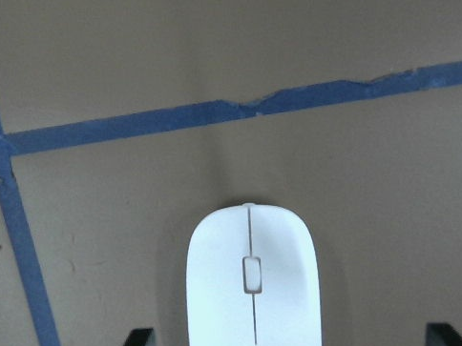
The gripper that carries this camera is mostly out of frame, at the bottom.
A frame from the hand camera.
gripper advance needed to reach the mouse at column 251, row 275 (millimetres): 26
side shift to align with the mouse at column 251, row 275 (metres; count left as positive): +0.014
